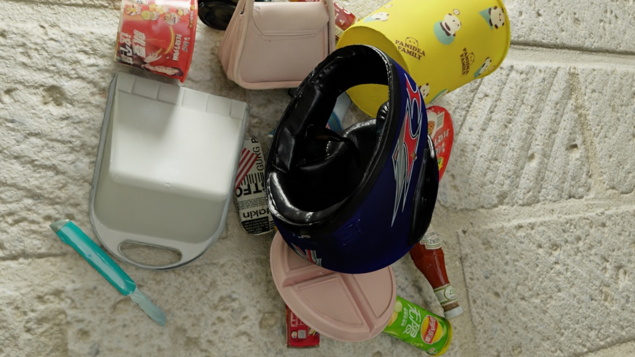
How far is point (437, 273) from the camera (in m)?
1.017
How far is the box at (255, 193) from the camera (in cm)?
94.0
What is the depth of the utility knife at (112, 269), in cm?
82.1
